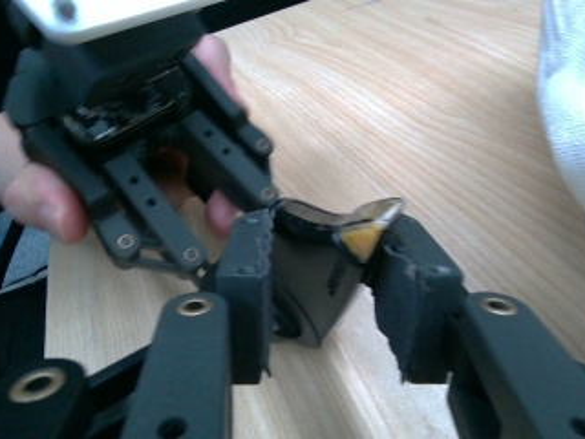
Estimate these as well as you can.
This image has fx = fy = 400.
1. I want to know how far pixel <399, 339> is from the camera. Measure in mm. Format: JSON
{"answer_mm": 83}
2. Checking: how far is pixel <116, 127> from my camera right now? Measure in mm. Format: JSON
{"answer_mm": 145}
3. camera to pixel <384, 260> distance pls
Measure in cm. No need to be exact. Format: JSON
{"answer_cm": 9}
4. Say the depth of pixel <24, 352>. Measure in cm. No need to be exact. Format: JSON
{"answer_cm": 26}
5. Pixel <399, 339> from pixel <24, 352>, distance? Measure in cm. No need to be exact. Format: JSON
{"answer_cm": 28}
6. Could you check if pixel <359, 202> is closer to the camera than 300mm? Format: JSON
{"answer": true}
